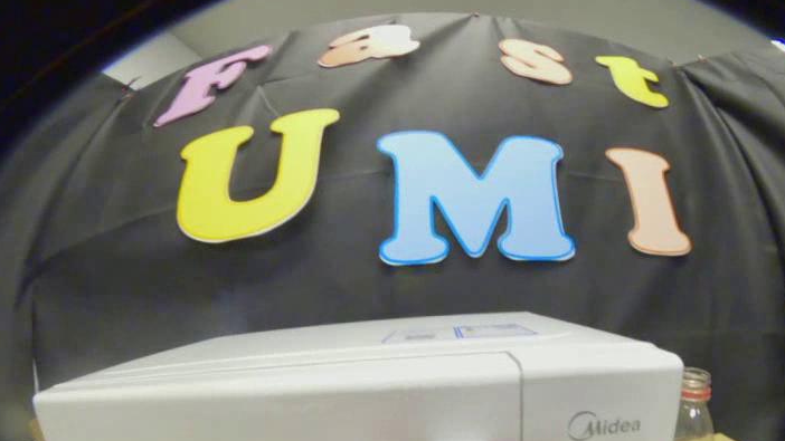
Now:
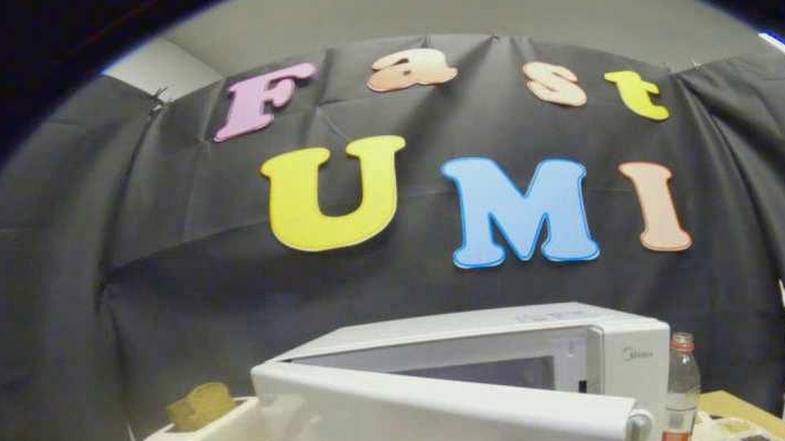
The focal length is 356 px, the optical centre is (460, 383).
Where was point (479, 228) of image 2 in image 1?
[416, 214]
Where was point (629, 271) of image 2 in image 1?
[611, 278]
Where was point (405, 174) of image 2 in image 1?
[335, 152]
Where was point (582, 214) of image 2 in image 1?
[554, 204]
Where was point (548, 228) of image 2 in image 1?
[508, 218]
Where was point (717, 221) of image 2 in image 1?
[722, 223]
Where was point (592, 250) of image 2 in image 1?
[564, 249]
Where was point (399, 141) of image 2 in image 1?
[332, 114]
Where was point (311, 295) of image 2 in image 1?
[217, 295]
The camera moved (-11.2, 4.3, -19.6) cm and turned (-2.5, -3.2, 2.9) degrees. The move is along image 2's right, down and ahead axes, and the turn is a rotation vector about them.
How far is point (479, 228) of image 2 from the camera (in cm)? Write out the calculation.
In image 1: (416, 214)
Lens distortion: too large to triangulate
Depth by eye: about 77.5 cm
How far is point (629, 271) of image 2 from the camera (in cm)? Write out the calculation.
In image 1: (611, 278)
Lens distortion: too large to triangulate
Depth by eye: about 83.4 cm
